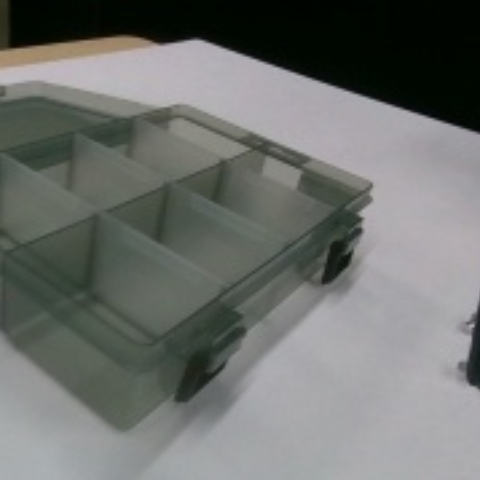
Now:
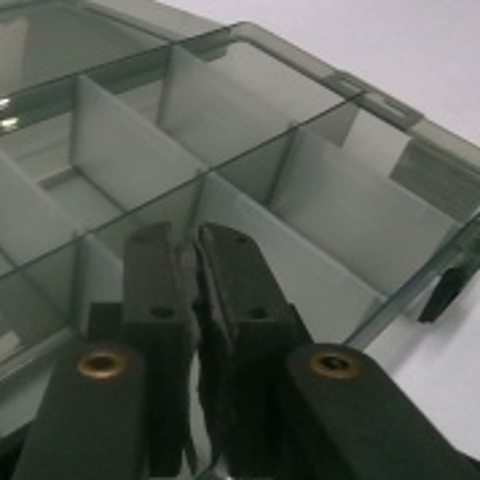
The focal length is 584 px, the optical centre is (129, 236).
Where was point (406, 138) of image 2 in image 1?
[299, 172]
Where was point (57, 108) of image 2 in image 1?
[59, 157]
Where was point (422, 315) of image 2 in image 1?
[322, 278]
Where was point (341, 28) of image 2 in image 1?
[248, 117]
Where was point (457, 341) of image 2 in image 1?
[349, 297]
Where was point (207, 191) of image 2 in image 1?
[172, 196]
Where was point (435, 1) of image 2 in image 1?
[314, 100]
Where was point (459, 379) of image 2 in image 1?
[352, 315]
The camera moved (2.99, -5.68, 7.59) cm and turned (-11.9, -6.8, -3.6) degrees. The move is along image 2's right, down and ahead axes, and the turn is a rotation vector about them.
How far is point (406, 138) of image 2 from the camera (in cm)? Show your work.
In image 1: (299, 172)
Lens distortion: small
With the camera's turn undone = (299, 172) rotated by (11.9, 6.8, 3.6) degrees = (395, 53)
Parallax in y = 53 − 138 = -85 px
Pixels from centre = 53 − 236 = -183 px
Depth = (focal length × move down − pixels from centre × move ahead) ÷ parallax = (584 × (-5.68) − (-183) × 7.59) ÷ (-85) = (-3317.12 − (-1388.97)) ÷ (-85) = -1928.15 ÷ (-85) = 22.7 cm
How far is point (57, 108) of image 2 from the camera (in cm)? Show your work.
In image 1: (59, 157)
Lens distortion: small
With the camera's turn undone = (59, 157) rotated by (11.9, 6.8, 3.6) degrees = (136, 27)
Parallax in y = 27 − 108 = -81 px
Pixels from centre = 27 − 236 = -209 px
Depth = (focal length × move down − pixels from centre × move ahead) ÷ parallax = (584 × (-5.68) − (-209) × 7.59) ÷ (-81) = (-3317.12 − (-1586.31)) ÷ (-81) = -1730.81 ÷ (-81) = 21.4 cm
